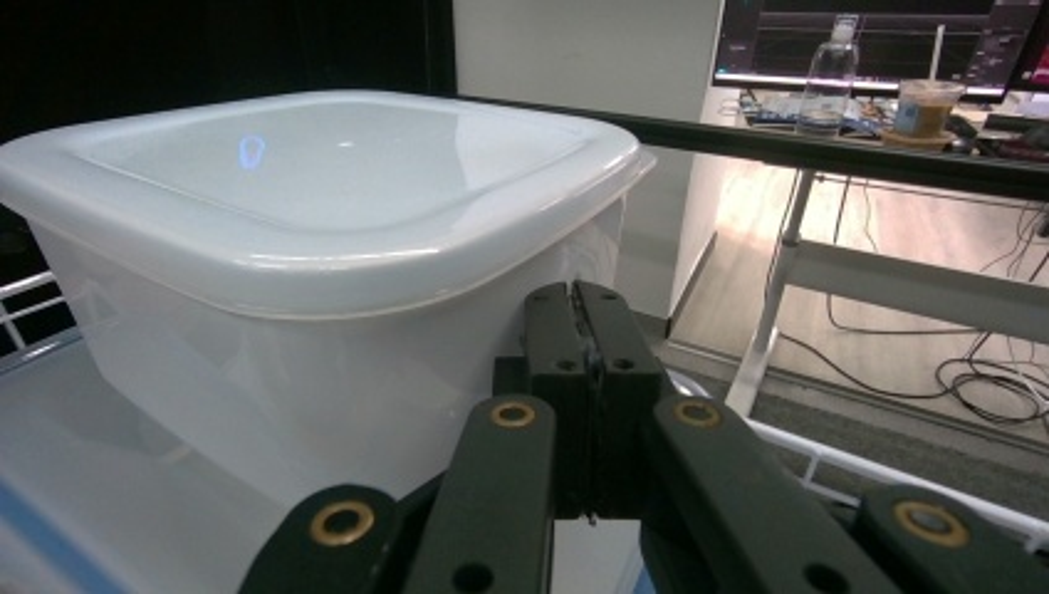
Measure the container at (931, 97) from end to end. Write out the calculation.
Real span: about 9.1 cm
Edge pixels: (923, 136), (933, 80)
Span in the image = sqrt((933 - 923)^2 + (136 - 80)^2) = 57 px
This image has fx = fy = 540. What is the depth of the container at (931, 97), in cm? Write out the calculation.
Distance from the camera = focal length * real span / span in the image = 540 * 9.1 / 57 = 86.2 cm
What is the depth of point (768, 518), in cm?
5.2
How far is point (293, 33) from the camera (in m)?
1.214
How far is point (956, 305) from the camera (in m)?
1.339
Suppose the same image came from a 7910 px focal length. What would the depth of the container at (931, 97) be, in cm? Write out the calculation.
Distance from the camera = focal length * real span / span in the image = 7910 * 9.1 / 57 = 1262.8 cm
